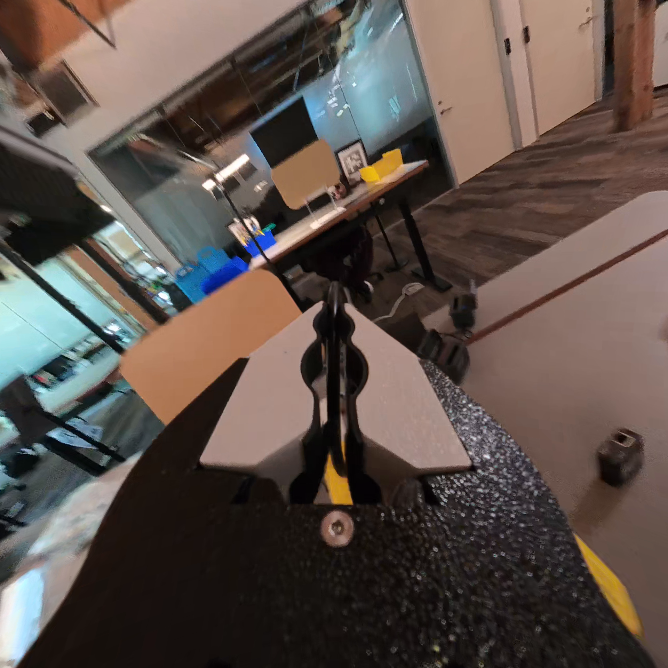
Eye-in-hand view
The surface at (638, 235) is at a depth of 0.6 metres.
The surface at (51, 316) has a depth from the camera of 3.7 metres.
Measured point to point, the surface at (223, 237) and the surface at (638, 235) are 3.8 metres apart.
The surface at (223, 237) appears at a camera distance of 3.7 metres.
From the camera's viewpoint, the closer of the surface at (592, 59) and the surface at (177, 16) is the surface at (177, 16).
The surface at (51, 326) is at a depth of 3.7 metres.
